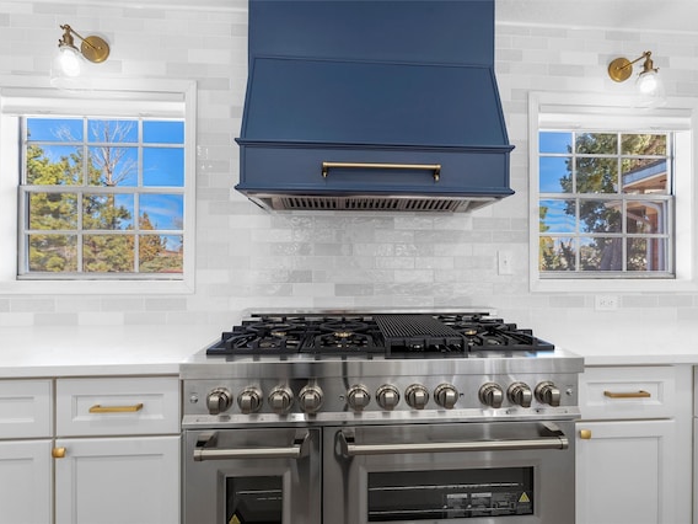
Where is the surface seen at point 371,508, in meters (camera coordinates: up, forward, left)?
(-0.77, 1.29, -0.07)

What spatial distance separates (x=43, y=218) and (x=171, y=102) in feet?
3.13

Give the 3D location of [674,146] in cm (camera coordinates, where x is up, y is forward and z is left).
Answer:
(68, 236, -192)

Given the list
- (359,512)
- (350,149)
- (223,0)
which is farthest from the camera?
(223,0)

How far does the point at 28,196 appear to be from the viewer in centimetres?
230

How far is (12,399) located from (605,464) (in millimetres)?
2078

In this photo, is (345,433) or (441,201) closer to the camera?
(345,433)

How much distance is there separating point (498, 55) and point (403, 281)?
132cm

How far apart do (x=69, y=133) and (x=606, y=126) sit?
302 centimetres

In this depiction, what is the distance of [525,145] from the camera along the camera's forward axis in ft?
7.22

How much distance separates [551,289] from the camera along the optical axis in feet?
7.26

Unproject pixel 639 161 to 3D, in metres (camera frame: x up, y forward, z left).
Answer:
(0.61, 2.45, -1.78)

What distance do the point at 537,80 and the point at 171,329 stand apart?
2.32 m

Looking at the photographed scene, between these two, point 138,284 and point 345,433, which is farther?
point 138,284

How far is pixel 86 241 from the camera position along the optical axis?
232 centimetres

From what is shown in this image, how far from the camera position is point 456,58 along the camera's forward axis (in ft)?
5.69

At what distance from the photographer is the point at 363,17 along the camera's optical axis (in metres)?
1.74

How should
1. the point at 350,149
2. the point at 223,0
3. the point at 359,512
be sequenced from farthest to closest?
the point at 223,0 → the point at 350,149 → the point at 359,512

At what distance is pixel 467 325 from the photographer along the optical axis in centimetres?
174

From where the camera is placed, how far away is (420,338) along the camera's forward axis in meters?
1.37

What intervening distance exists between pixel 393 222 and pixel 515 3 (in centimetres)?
126

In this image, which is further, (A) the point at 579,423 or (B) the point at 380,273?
(B) the point at 380,273

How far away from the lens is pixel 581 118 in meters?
2.28
